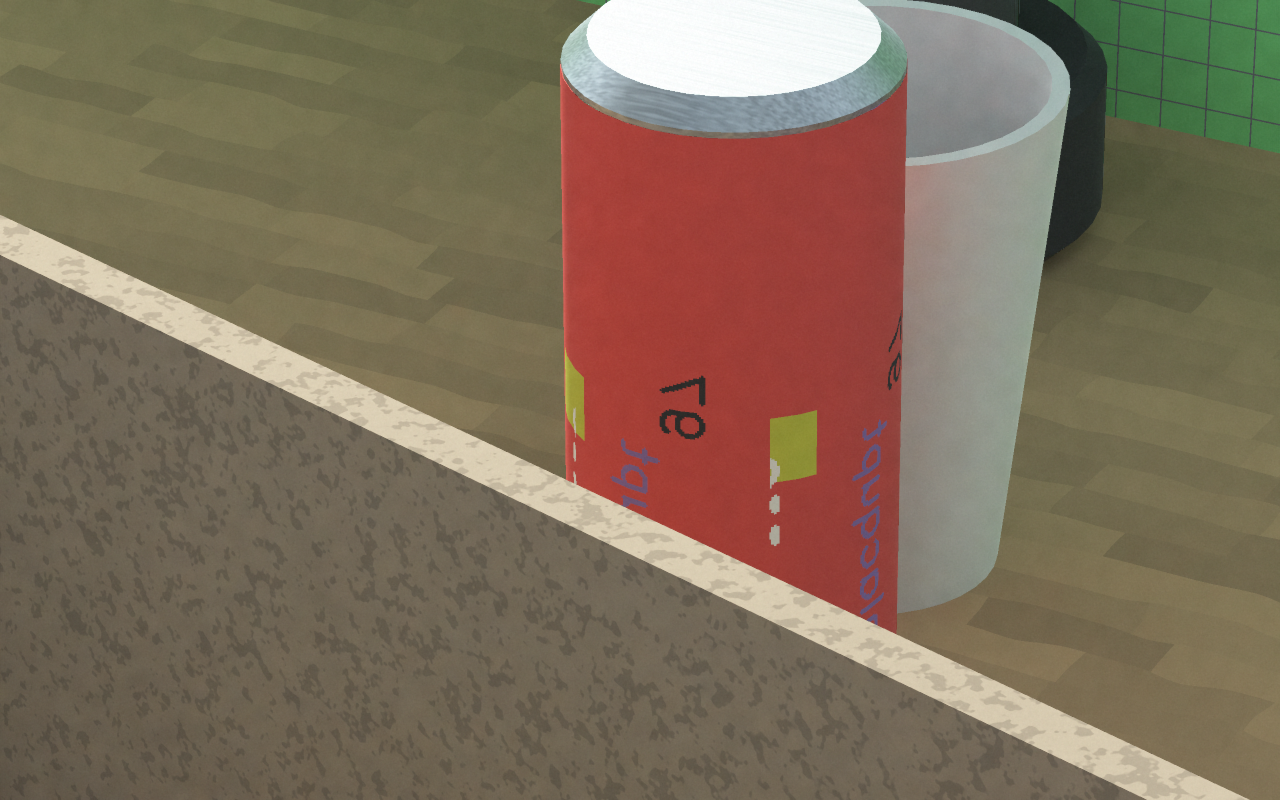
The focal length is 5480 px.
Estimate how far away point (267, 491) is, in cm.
66.6
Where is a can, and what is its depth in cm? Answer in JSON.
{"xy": [740, 281], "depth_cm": 82.6}
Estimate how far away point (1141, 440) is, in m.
0.997
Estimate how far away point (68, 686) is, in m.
0.712
